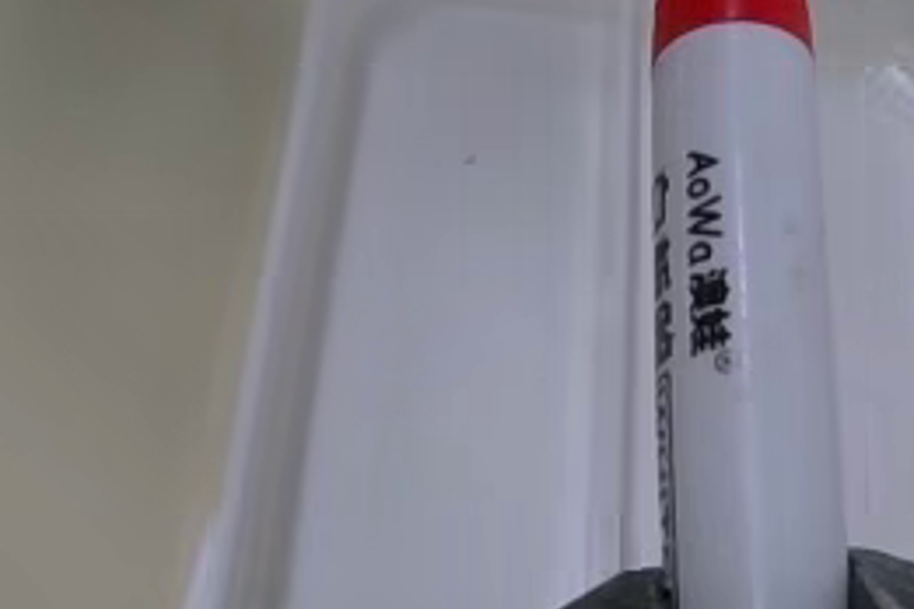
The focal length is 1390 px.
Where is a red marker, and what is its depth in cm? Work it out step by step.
Pixel: (747, 362)
Opposite edges: (666, 534), (841, 523)
Apparent size = sqrt((841 - 666)**2 + (534 - 523)**2) = 175 px
True size ~ 1.2 cm
Depth = focal length * true size / apparent size = 1390 * 1.2 / 175 = 9.5 cm
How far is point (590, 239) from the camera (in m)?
0.172
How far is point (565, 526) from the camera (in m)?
0.154
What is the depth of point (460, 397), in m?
0.160
